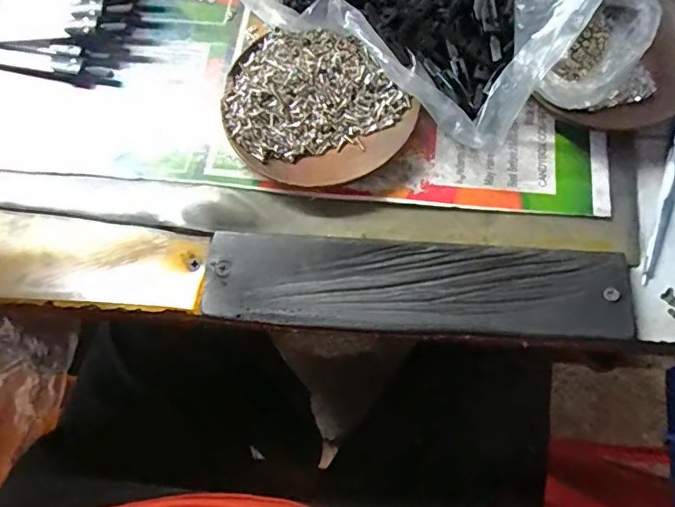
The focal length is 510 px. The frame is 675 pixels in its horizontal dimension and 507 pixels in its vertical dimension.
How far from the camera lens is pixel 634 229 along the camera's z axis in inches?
11.00

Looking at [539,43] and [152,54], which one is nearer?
[539,43]

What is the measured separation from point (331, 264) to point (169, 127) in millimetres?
136

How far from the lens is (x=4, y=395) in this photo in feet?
2.108

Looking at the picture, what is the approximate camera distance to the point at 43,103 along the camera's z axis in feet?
1.122

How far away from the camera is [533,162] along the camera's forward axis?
0.297 m

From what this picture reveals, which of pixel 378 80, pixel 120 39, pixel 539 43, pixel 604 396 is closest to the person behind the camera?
pixel 539 43

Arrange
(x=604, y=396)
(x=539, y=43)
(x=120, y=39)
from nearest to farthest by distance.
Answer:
(x=539, y=43), (x=120, y=39), (x=604, y=396)

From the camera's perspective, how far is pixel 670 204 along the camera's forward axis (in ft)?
0.923

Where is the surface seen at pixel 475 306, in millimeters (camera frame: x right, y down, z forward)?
(74, 28, 267)

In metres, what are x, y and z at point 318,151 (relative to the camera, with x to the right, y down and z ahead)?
(-0.010, -0.060, 0.305)

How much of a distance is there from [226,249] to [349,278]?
7.1 cm

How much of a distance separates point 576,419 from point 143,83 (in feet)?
2.735

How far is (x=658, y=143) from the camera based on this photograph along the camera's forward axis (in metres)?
0.293

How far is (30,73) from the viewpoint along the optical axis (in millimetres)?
351

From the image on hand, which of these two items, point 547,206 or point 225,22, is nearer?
point 547,206

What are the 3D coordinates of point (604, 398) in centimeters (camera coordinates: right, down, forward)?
(45.1, 24.4, 82.8)

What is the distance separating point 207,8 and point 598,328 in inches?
12.61

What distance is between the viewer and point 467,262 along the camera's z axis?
0.273m

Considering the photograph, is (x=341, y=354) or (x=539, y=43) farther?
(x=341, y=354)

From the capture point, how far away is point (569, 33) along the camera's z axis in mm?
255

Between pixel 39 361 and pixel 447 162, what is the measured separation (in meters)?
0.579

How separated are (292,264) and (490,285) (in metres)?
0.108
